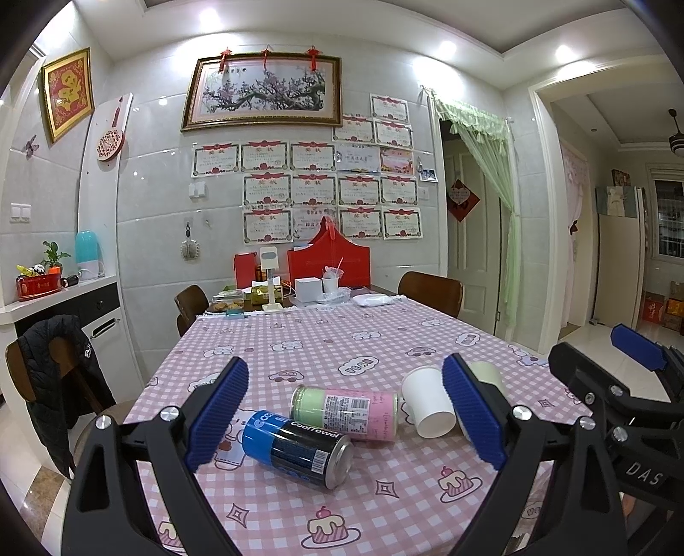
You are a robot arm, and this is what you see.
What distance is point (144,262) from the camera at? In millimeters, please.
1180 mm
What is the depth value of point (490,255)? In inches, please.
85.5 in
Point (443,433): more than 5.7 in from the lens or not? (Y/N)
Y
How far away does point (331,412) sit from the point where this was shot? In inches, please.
11.3 in
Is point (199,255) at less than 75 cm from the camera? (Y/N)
N
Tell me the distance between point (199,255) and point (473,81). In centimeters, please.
258.6 cm
